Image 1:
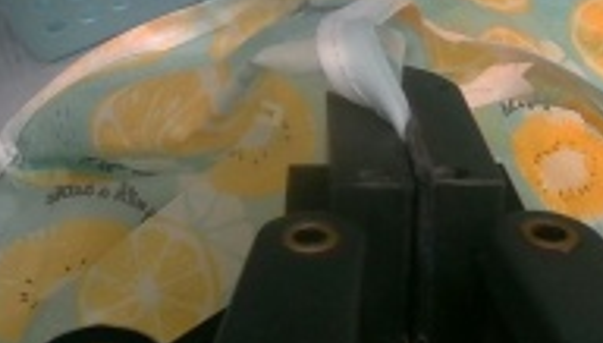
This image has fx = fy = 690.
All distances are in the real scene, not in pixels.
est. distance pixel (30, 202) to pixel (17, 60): 14.1 cm
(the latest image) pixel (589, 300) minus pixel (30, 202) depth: -13.9 cm
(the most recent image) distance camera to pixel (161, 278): 20.0 cm
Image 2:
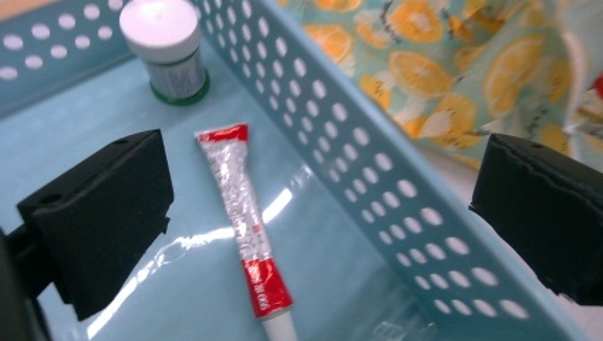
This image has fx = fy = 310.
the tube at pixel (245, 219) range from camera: 16.5 cm
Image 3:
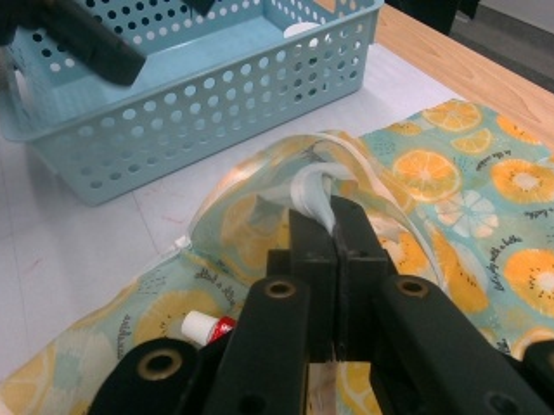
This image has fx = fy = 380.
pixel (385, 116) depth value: 33.6 cm
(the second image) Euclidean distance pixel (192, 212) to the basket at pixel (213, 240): 2.2 cm
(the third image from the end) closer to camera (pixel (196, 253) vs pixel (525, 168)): pixel (196, 253)
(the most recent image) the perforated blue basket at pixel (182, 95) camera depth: 26.4 cm
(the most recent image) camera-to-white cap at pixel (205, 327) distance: 18.7 cm
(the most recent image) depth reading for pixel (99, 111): 24.1 cm
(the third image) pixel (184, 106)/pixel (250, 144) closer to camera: pixel (184, 106)
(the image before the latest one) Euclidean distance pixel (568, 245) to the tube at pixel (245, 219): 13.4 cm
